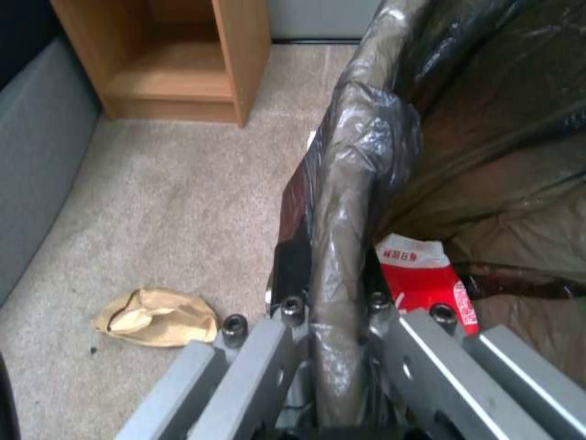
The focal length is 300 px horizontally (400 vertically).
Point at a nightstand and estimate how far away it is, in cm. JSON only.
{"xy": [183, 55], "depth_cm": 86.3}
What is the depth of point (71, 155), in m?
0.736
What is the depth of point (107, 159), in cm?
78.8
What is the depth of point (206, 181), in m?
0.715
